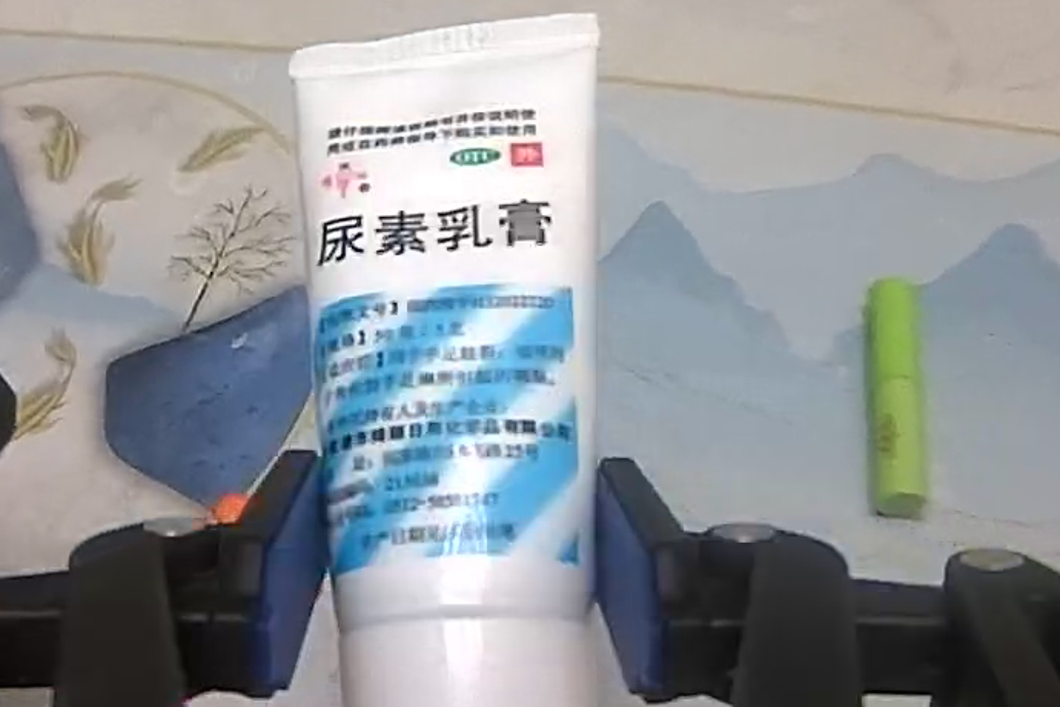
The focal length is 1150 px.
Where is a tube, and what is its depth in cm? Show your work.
Pixel: (449, 154)
Endpoints: (317, 404), (592, 393)
Apparent size = sqrt((592 - 317)^2 + (404 - 393)^2) = 275 px
Real size ≈ 3.5 cm
Distance from the camera = focal length * real size / apparent size = 1150 * 3.5 / 275 = 14.6 cm
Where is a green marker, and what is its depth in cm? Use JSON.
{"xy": [891, 320], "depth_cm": 35.8}
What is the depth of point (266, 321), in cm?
39.0
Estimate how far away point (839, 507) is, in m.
0.332
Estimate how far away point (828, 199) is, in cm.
41.4
